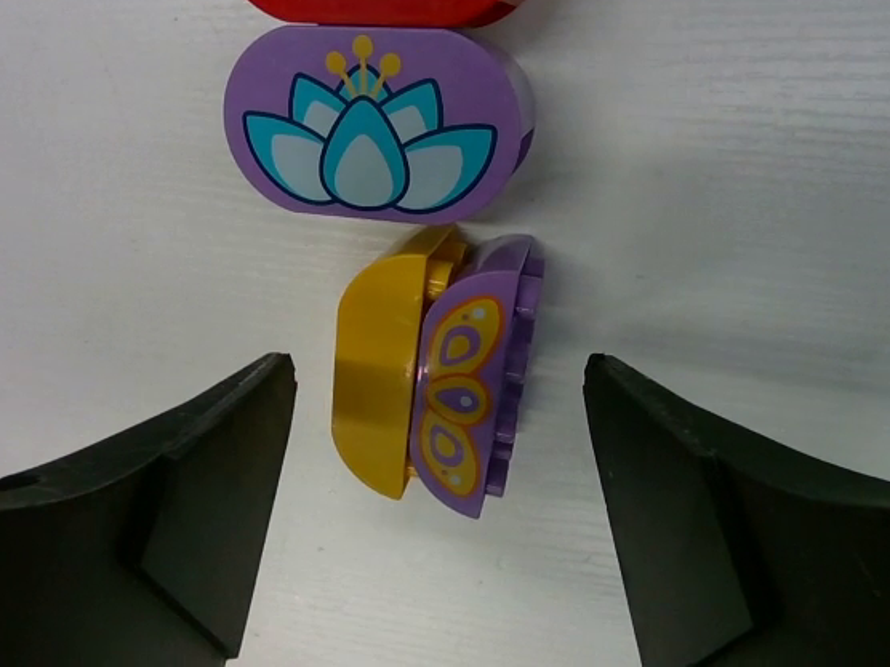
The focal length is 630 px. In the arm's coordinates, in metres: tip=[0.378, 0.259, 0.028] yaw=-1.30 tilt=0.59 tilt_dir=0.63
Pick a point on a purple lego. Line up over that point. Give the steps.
Purple lego: pixel (479, 327)
Where the gripper would land: (436, 368)
Offset right in the picture ≈ 0.012 m
Offset up in the picture ≈ 0.015 m
Picture right, in the arm's axes = (cos(yaw), sin(yaw)) = (cos(-1.30), sin(-1.30)) = (0.267, -0.964)
Picture up, in the arm's axes = (-sin(yaw), cos(yaw)) = (0.964, 0.267)
Move = offset right × picture right + offset up × picture up = 0.012 × (0.267, -0.964) + 0.015 × (0.964, 0.267) = (0.018, -0.008) m
Target = tip + move = (0.378, 0.259) + (0.018, -0.008) = (0.396, 0.251) m
Distance to move = √(0.018² + (-0.008)²) = 0.01970 m
Lined up already (within 0.02 m)? 0.01970 < 0.02, so yes
